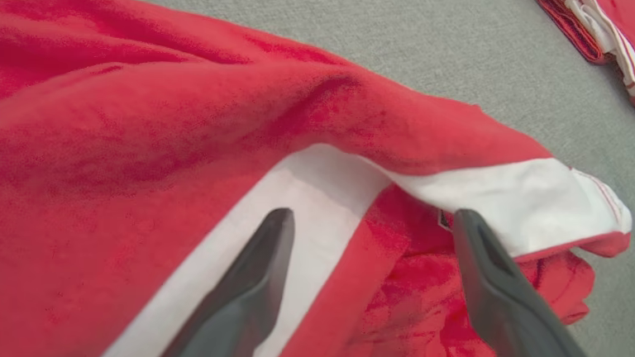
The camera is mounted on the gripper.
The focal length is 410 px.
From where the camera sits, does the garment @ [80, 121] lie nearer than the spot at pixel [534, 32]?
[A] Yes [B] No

A

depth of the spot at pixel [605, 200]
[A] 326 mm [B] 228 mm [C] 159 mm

C

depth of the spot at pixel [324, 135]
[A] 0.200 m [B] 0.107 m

B

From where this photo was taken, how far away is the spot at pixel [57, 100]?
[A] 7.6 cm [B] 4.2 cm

A

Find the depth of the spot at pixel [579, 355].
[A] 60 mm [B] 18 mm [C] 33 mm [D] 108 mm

A

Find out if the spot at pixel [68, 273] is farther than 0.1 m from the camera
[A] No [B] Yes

A

